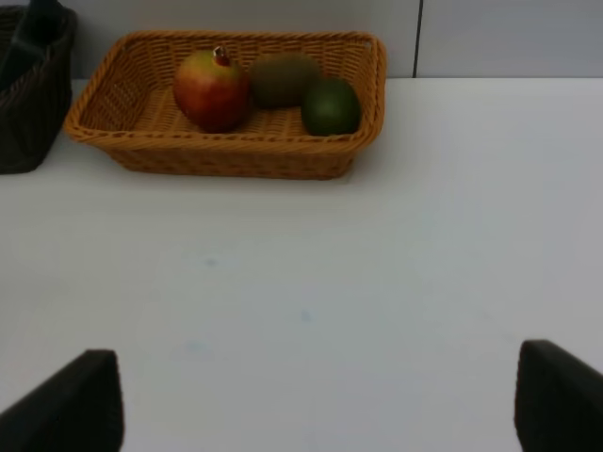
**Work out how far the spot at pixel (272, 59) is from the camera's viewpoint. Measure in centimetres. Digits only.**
61.3

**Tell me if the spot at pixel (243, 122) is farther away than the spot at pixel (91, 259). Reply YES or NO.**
YES

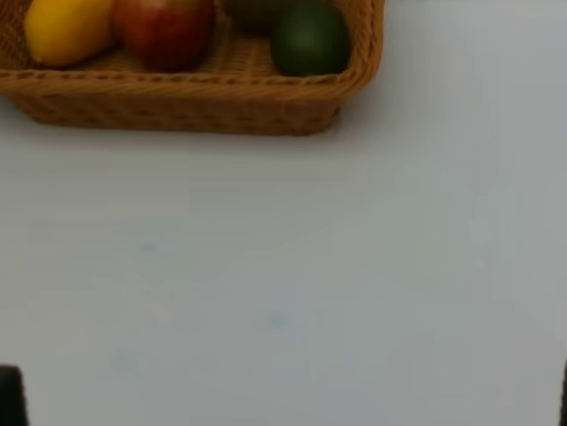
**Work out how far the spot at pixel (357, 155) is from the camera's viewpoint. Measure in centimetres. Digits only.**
54.6

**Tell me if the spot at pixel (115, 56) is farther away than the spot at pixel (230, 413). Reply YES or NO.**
YES

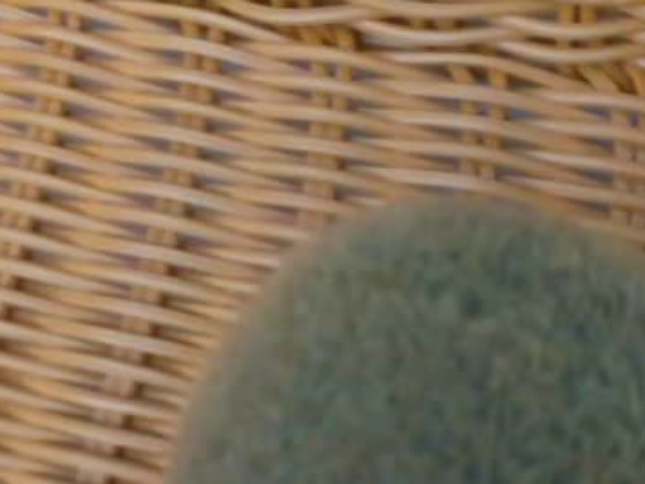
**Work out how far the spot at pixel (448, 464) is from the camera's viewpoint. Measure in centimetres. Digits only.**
8.3

